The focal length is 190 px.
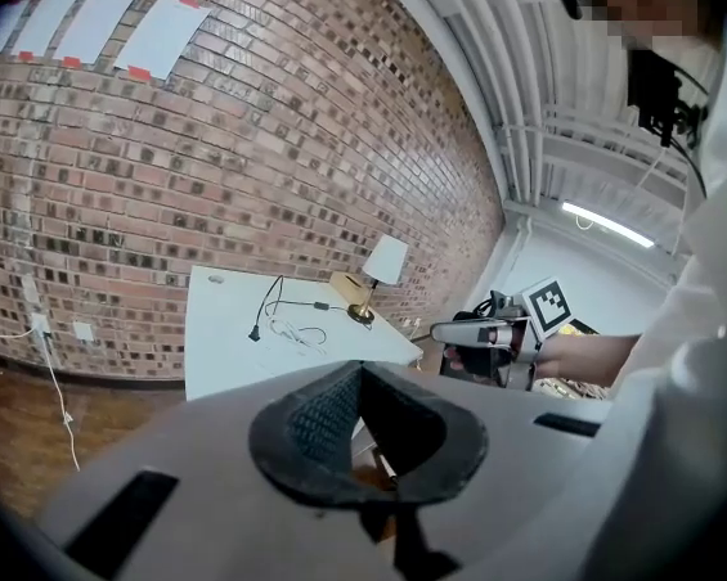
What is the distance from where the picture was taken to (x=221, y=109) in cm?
38.1

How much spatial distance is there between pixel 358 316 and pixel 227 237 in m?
0.622

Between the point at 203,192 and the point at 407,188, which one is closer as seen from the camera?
the point at 203,192

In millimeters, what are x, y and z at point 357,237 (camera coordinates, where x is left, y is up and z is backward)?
(36, 299, -1053)

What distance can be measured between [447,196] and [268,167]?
138.6 centimetres

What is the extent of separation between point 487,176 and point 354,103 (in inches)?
74.72

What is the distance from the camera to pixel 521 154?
1367 mm

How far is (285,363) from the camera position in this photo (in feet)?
1.481

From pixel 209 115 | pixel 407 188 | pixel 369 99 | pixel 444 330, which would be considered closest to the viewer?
pixel 444 330

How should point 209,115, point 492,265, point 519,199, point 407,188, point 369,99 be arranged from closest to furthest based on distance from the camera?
point 209,115
point 369,99
point 407,188
point 519,199
point 492,265

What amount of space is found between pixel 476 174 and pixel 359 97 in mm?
1530

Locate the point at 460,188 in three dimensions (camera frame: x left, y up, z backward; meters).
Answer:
(-0.878, 0.903, -1.496)

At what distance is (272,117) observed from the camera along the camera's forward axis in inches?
19.46

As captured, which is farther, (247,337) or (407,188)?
(407,188)

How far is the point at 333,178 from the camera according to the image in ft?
2.565

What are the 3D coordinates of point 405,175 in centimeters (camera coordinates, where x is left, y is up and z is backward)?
(-26.2, 69.2, -103.6)

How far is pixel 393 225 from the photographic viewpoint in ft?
3.896

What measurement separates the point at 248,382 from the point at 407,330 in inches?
79.99

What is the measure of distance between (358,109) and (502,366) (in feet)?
3.384

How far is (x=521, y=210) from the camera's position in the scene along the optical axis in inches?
92.12

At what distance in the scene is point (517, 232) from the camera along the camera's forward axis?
289.7cm

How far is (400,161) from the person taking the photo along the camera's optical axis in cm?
95.5

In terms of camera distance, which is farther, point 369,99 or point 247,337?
point 369,99
